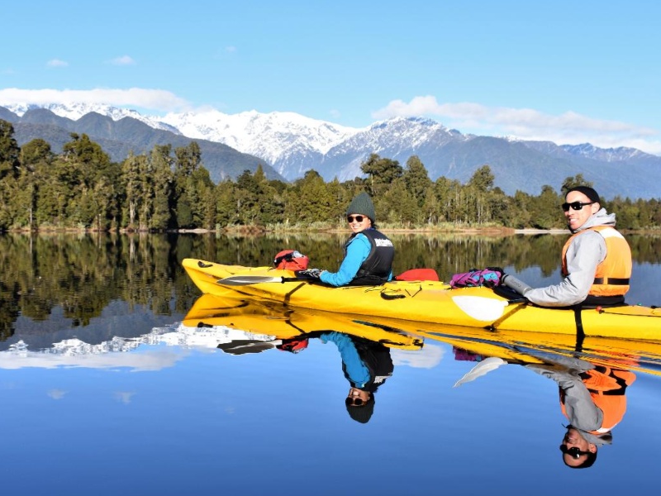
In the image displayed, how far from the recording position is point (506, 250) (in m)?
40.4

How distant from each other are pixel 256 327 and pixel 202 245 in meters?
33.7

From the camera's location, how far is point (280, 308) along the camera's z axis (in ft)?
42.3

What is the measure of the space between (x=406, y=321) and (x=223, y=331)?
10.3 feet

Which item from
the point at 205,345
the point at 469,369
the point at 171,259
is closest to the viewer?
the point at 469,369

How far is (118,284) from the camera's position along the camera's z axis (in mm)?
17488

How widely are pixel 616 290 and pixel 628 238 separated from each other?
69.3 meters

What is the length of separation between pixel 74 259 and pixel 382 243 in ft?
62.0

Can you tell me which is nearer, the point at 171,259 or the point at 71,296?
the point at 71,296

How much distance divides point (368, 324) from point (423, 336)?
1.33 metres

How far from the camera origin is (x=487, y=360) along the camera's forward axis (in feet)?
27.0

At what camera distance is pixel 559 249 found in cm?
4121

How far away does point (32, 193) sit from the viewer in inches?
3004

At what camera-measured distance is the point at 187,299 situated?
14.7 metres

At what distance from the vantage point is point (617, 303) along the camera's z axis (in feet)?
30.4

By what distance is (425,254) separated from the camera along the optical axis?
33.4m

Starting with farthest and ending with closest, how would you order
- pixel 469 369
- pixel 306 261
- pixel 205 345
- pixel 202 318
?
pixel 306 261, pixel 202 318, pixel 205 345, pixel 469 369

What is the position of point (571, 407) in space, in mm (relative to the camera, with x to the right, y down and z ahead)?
(2355, 1564, 6090)

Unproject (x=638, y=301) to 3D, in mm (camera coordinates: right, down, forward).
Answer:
(7699, 1334, 15540)

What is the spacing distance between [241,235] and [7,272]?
5325cm

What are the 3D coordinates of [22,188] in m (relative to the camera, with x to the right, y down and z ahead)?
(-38.31, -7.46, 79.18)

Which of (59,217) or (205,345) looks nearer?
(205,345)
